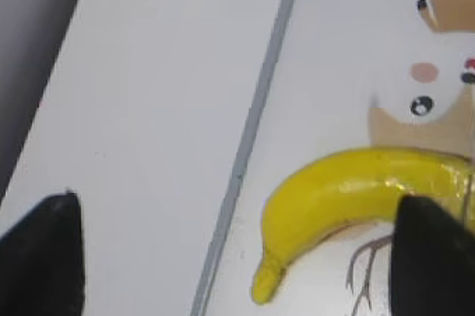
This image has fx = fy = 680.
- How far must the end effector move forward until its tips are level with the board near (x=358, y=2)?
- 25.7 centimeters
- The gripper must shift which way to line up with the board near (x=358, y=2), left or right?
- right
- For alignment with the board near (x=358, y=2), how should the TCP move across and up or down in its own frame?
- right 7.0 centimeters, down 2.5 centimeters
